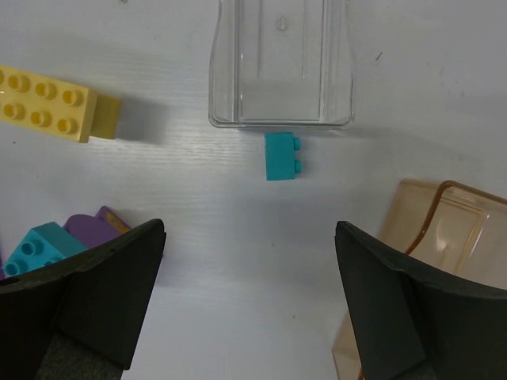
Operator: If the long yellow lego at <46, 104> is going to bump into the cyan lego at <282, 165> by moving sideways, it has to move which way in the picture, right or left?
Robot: Right.
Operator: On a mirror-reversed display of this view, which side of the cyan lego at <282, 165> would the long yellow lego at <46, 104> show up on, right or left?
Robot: Right.
